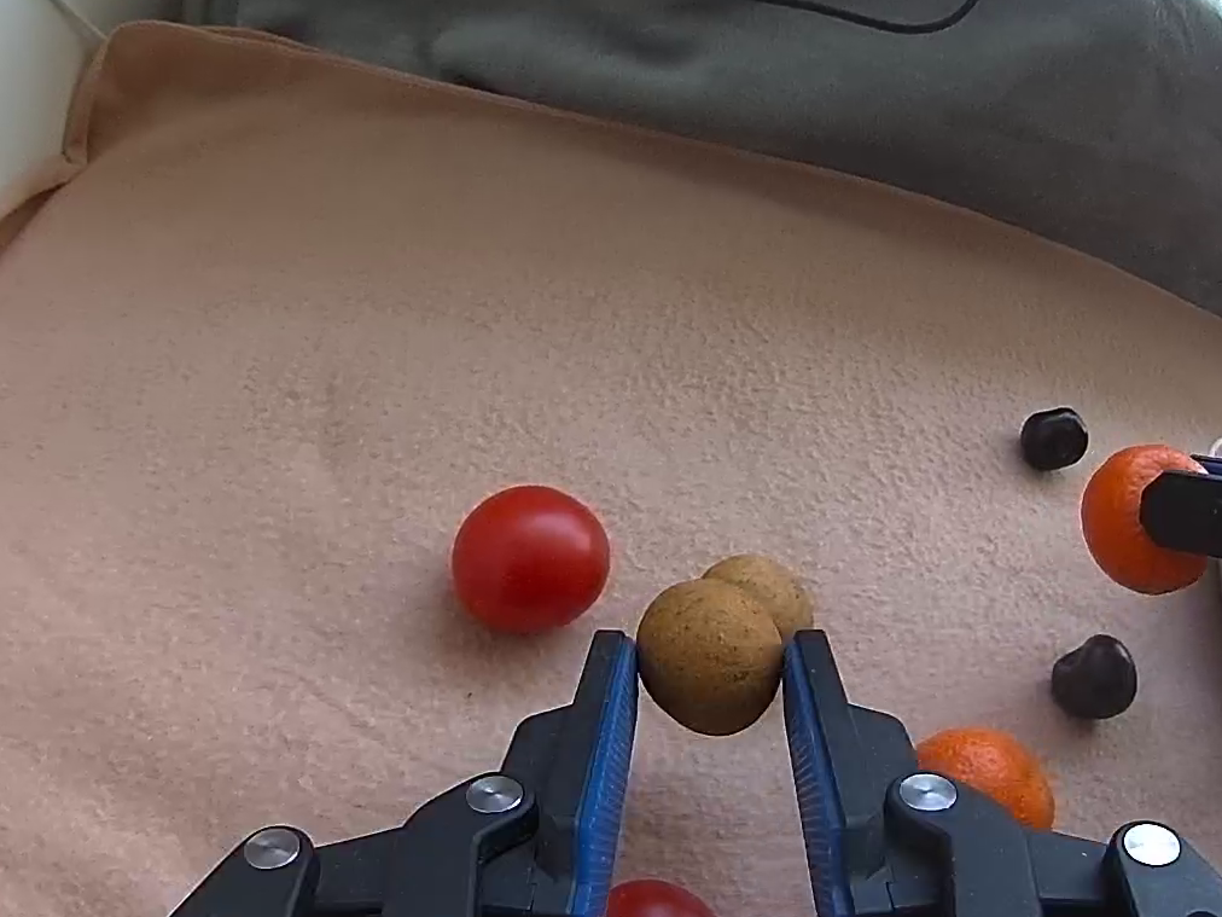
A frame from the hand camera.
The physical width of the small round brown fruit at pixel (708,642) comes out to 2.6 cm.
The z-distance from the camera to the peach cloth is 12.1 cm.
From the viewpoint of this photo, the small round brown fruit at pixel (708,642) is 11.7 cm away.
